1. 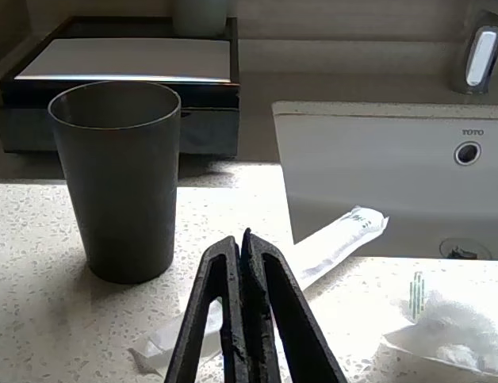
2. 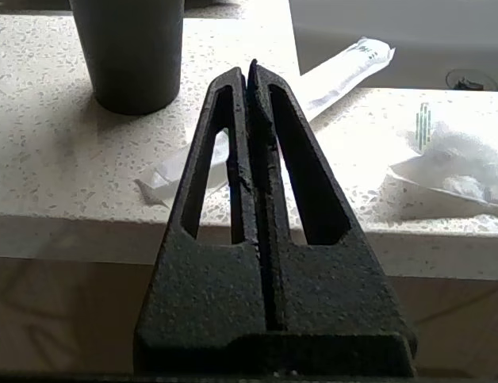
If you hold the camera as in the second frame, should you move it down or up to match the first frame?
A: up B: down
A: up
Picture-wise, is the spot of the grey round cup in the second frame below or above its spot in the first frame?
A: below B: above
B: above
